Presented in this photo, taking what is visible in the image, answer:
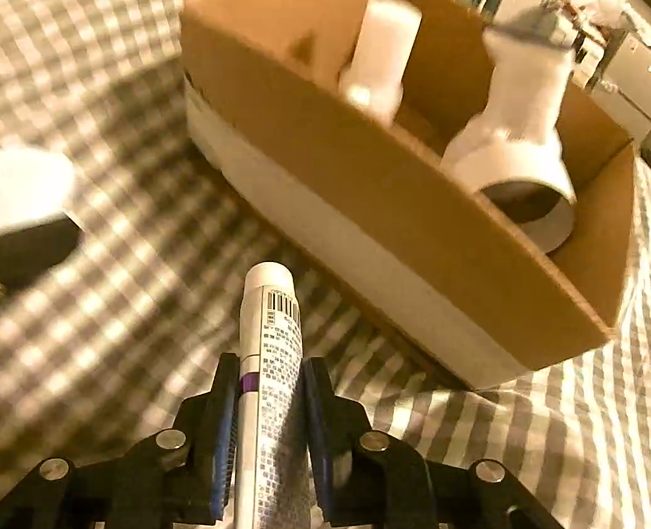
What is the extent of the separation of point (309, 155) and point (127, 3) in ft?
0.68

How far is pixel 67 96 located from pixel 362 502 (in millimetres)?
263

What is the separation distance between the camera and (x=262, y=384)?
9.8 centimetres

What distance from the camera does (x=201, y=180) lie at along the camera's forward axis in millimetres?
213

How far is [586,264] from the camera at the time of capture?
155 millimetres

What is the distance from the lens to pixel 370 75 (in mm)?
207

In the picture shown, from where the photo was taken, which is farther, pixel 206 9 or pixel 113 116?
pixel 113 116

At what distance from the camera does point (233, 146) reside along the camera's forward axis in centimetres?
16.3

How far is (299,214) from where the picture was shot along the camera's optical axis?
16.5 centimetres

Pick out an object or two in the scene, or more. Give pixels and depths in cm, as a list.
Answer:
- slim white tube (272, 410): 9.4 cm

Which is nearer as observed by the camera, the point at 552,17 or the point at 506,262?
the point at 506,262

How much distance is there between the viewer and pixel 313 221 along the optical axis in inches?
6.40

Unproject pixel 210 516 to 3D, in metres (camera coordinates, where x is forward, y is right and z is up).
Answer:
(0.059, -0.020, -0.048)

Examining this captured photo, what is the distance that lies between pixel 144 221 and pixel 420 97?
0.23 m

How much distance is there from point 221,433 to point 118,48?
0.26 meters

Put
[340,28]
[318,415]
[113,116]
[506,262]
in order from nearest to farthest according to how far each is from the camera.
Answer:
1. [318,415]
2. [506,262]
3. [113,116]
4. [340,28]

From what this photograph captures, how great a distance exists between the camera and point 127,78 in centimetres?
18.3

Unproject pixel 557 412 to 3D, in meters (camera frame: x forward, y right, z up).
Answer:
(0.155, 0.117, -0.071)
